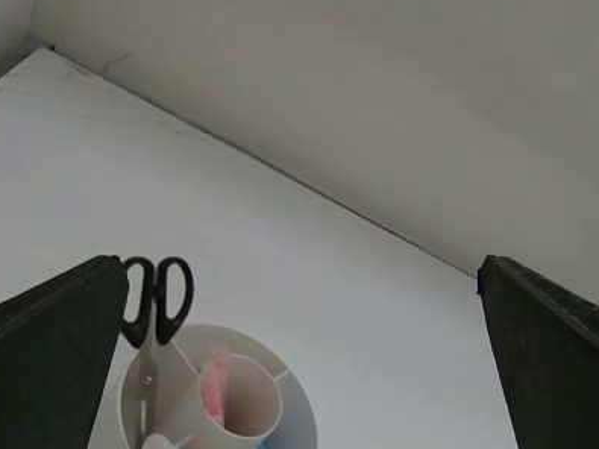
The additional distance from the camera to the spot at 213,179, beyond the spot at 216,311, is fifteen centimetres.
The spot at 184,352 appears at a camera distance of forty-six centimetres.
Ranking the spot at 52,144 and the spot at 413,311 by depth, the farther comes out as the spot at 413,311.
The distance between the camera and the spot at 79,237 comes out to fifty-eight centimetres.
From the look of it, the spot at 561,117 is seventy-eight centimetres from the camera.
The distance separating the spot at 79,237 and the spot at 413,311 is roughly forty-two centimetres.
